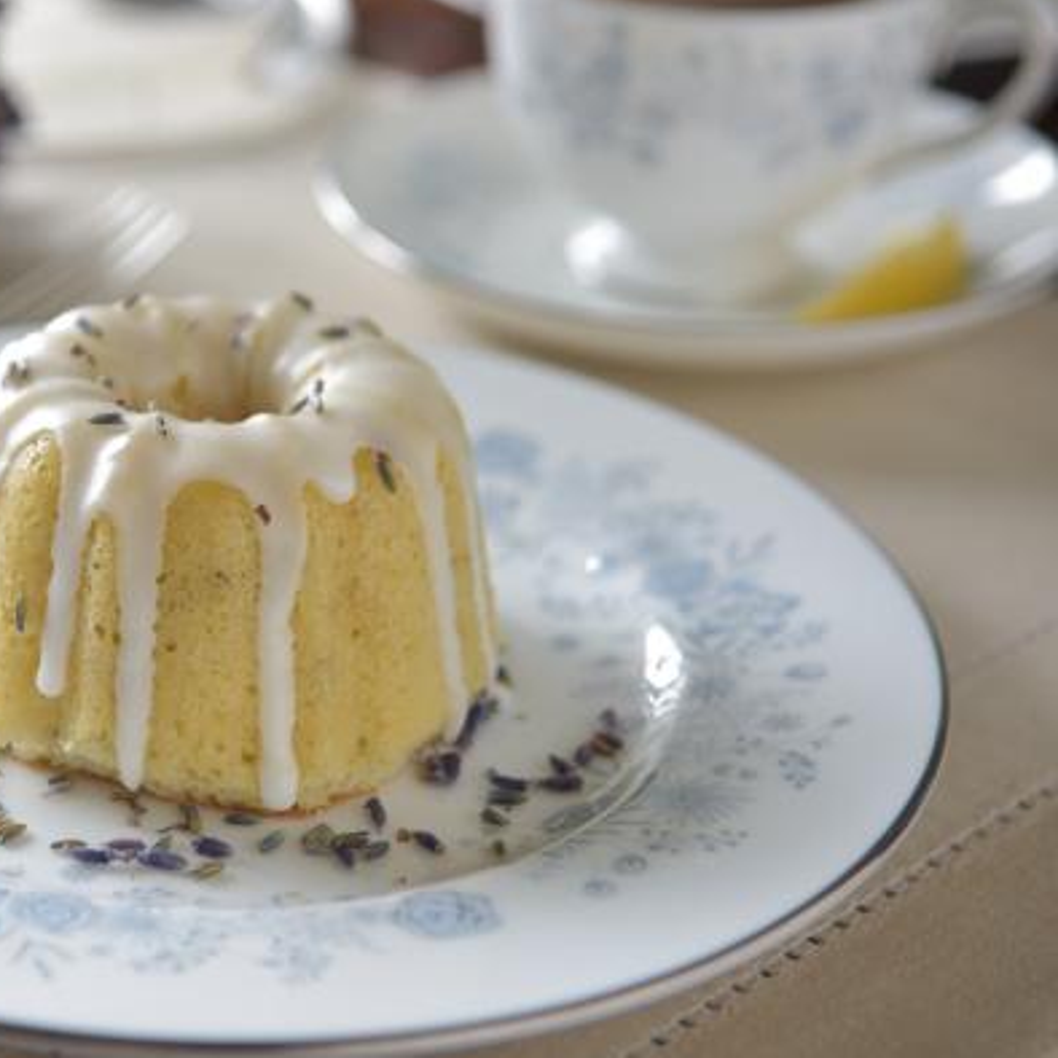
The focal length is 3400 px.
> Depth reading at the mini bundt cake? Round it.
The mini bundt cake sits about 48 cm away.
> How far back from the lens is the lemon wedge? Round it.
I'd estimate 62 cm.
